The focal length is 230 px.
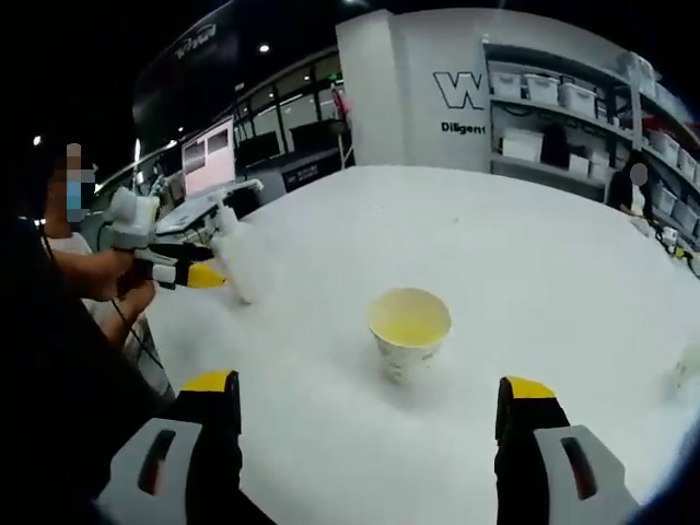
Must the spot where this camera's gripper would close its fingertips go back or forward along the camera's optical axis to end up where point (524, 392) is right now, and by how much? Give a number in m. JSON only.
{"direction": "back", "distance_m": 0.057}

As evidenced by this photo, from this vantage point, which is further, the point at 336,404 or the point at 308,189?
the point at 308,189

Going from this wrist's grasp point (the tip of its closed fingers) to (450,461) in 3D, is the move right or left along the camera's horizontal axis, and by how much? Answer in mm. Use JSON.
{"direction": "right", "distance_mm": 69}

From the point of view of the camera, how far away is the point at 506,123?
176.6 cm

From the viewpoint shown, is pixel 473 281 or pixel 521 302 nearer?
pixel 521 302

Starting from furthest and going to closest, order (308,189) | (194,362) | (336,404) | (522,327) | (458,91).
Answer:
(458,91) > (308,189) > (194,362) > (522,327) > (336,404)

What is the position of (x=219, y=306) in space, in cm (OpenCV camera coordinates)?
(-26.3, 6.7, 37.1)

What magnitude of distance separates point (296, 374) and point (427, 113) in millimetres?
2925

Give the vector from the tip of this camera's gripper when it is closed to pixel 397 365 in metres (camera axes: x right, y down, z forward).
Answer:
(0.023, 0.032, 0.071)

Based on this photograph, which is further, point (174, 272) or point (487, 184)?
point (487, 184)

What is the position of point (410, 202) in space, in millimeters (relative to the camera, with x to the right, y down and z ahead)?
(146, -198, 643)

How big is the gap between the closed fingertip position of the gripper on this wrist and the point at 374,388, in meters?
0.120

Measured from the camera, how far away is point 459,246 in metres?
0.421

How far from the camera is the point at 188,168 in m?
0.654

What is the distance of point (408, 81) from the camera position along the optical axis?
204.3 centimetres

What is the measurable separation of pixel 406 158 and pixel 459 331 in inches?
105.80

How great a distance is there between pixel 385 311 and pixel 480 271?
0.225m

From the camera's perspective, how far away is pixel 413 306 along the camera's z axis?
0.221 m

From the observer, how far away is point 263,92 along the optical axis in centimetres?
324.1

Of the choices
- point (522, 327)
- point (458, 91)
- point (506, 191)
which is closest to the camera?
point (522, 327)

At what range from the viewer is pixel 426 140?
2.415 metres

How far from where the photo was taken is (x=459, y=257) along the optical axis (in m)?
0.392

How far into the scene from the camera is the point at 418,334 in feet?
0.730

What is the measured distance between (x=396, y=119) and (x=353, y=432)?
111.34 inches

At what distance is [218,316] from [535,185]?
3.864 feet

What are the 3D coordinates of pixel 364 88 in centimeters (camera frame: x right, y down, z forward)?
(5.2, -218.7, 213.0)

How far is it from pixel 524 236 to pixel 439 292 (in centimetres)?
28.8
